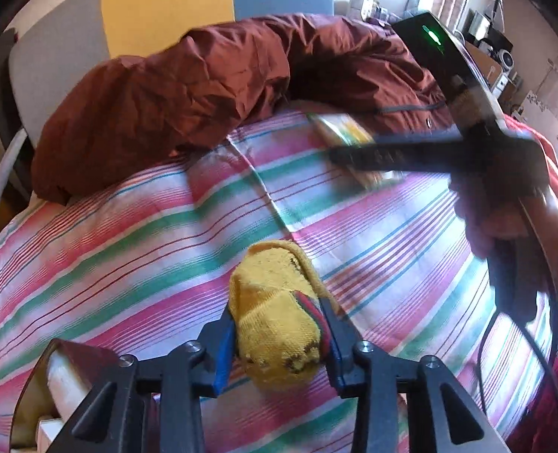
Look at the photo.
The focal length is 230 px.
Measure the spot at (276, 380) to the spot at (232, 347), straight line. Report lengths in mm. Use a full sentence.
From the spot at (276, 380) to the spot at (232, 347) it is 24 millimeters.
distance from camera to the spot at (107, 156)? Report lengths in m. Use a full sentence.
From the lens, the spot at (107, 156) is about 0.132 meters away.
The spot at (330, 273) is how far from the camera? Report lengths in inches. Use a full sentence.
Relative to the camera, the spot at (330, 273) sits at a depth of 5.9 inches.
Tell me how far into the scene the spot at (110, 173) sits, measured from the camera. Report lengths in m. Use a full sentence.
The range from the camera to the spot at (110, 173) is 0.151 meters.
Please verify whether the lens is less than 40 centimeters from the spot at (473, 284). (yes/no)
Yes
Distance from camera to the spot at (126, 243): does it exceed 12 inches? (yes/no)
No
